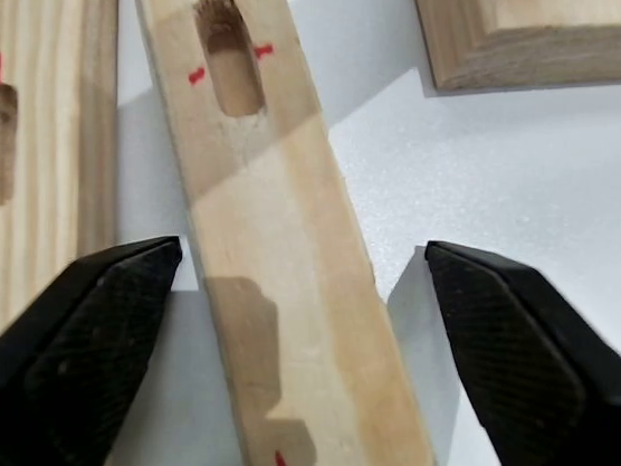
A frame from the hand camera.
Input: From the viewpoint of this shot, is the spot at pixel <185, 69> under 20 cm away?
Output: Yes.
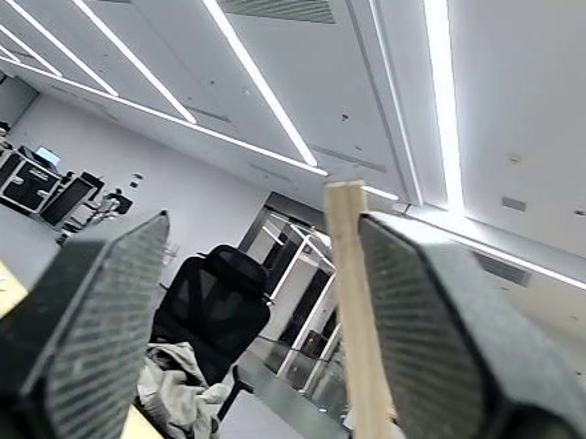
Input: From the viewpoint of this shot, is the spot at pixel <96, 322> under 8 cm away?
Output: Yes.
